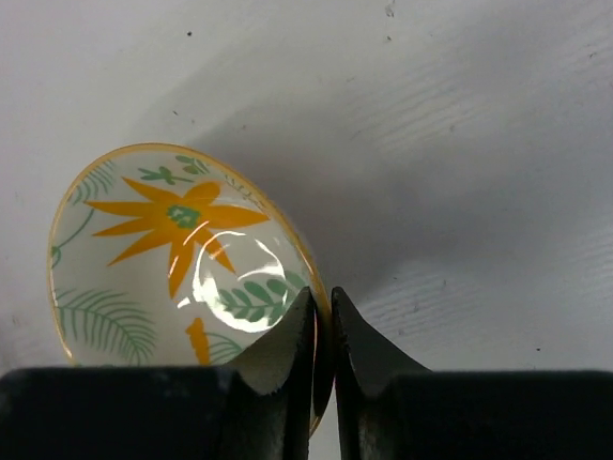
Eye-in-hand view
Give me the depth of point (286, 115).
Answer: 169mm from the camera.
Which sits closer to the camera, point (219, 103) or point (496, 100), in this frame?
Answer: The nearer one is point (496, 100).
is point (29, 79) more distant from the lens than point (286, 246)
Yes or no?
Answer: Yes.
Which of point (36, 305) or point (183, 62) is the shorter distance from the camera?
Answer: Going with point (183, 62).
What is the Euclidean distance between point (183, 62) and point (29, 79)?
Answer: About 97mm, straight-line.
